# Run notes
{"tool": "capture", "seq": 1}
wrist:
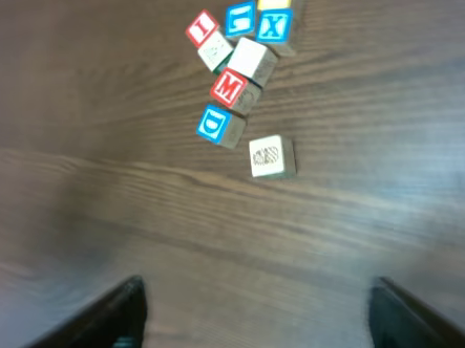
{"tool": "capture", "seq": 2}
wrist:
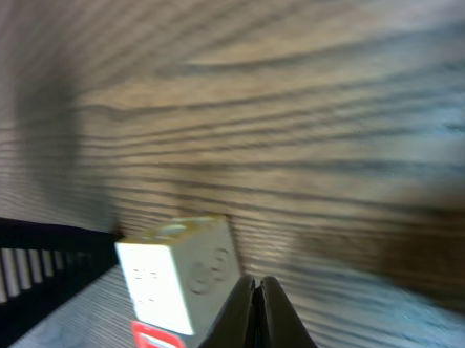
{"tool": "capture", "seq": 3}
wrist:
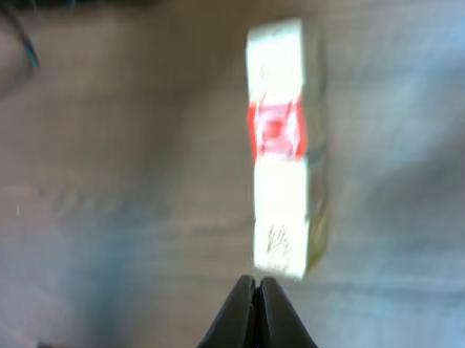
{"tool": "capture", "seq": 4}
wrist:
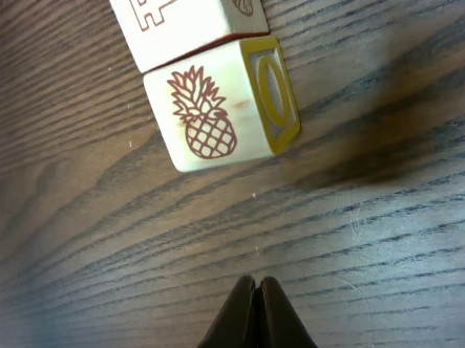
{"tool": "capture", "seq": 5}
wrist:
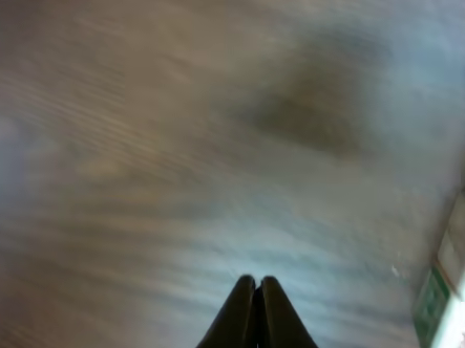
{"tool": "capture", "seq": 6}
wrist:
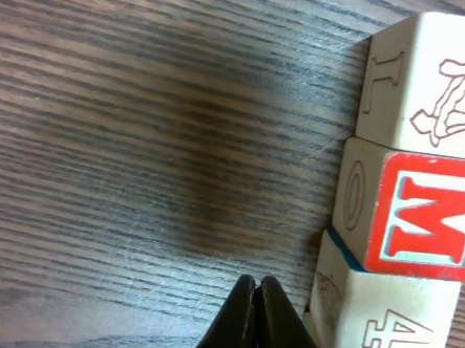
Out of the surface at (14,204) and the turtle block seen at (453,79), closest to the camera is the turtle block seen at (453,79).
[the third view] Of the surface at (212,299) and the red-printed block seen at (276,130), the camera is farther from the surface at (212,299).
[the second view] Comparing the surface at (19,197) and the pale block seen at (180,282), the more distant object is the surface at (19,197).
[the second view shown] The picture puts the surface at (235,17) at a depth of 4.1 in.
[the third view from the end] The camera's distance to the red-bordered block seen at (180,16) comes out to 3.3 in.
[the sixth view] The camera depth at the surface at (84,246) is 4.5 in.
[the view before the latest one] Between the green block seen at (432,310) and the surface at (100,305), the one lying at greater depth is the surface at (100,305).
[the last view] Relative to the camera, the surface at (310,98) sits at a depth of 4.0 in.
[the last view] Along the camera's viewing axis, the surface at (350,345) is 3.4 in out.
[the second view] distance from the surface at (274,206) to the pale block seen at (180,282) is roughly 1.5 in
